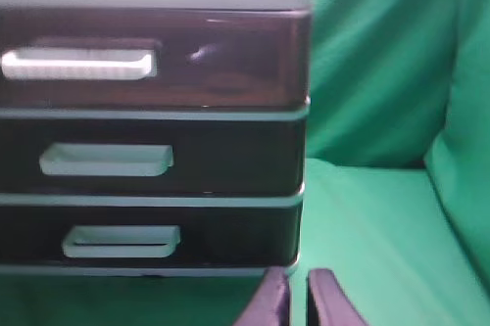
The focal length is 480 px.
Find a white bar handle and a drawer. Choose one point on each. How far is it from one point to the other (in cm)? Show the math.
White bar handle: pixel (77, 64), depth ≈ 35.1 cm
Drawer: pixel (148, 58), depth ≈ 35.7 cm
Difference in the image plane ≈ 4.9 cm
Depth difference = 35.7 - 35.1 = 0.6 cm
Distance = sqrt(difference in the image plane^2 + depth difference^2) = sqrt(4.9^2 + 0.6^2) = 4.9 cm
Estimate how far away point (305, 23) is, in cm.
36.3
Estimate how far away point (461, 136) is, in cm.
65.3
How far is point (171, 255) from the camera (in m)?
0.47
